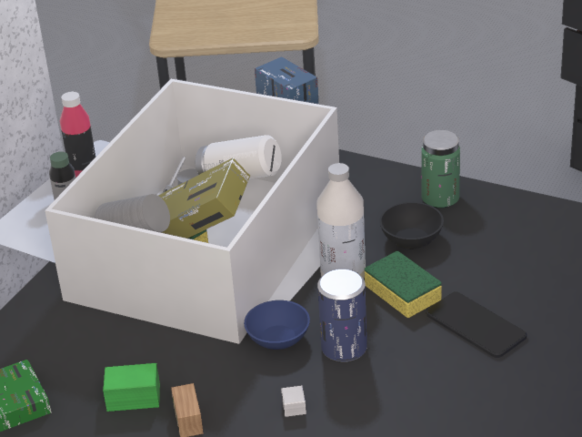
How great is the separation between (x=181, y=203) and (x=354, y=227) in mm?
272

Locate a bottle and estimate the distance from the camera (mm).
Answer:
[341,224], 2007 mm

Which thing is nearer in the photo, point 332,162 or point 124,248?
point 124,248

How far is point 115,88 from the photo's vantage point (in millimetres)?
4256

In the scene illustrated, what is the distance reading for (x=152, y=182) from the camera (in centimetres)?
227.6

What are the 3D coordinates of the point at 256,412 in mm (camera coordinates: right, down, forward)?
(-47, 266, 1866)

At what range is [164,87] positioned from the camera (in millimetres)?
2259

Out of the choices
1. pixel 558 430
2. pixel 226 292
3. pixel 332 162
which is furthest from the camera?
pixel 332 162

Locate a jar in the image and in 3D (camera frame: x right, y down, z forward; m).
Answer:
(440,168), at (0.239, -0.079, 2.177)

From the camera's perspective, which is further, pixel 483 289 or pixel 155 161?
pixel 155 161

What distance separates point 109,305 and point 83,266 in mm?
75

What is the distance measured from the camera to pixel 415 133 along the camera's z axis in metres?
3.95

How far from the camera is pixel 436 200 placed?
2215 mm

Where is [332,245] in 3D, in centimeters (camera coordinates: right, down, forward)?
(6.2, 4.0, 203.4)

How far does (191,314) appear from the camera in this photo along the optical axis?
198.9 centimetres

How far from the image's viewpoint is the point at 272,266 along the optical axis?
6.713 ft

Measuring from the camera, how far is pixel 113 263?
2.00m

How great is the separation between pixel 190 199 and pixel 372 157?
0.42 m

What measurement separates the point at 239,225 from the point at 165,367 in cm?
34.6
